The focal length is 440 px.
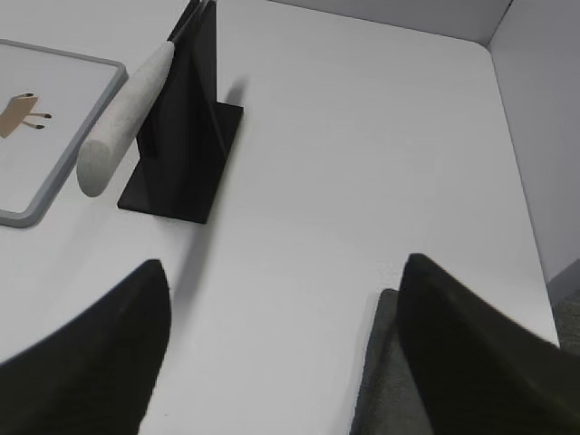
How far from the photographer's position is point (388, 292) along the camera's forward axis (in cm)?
36.3

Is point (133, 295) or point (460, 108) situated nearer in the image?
point (133, 295)

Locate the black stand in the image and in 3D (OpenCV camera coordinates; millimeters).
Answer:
[187,117], at (-87, -69, 370)

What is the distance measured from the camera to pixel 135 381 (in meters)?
0.096

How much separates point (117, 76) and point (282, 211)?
243mm

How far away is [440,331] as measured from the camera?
95 mm

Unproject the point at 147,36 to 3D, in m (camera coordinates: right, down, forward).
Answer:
(-0.176, -0.199, 0.545)

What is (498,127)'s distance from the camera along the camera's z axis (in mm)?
526

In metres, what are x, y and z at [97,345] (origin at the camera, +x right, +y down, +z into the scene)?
(-0.034, 0.025, 0.079)

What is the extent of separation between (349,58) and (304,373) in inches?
15.91

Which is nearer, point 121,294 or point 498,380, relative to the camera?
point 498,380

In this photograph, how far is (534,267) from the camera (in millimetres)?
409

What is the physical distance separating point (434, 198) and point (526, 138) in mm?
139

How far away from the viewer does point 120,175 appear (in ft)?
1.357

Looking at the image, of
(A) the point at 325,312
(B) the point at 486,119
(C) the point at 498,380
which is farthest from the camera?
(B) the point at 486,119

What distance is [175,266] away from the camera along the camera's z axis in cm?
36.2

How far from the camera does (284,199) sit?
1.372 ft

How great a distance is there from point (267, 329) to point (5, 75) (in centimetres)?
38.2
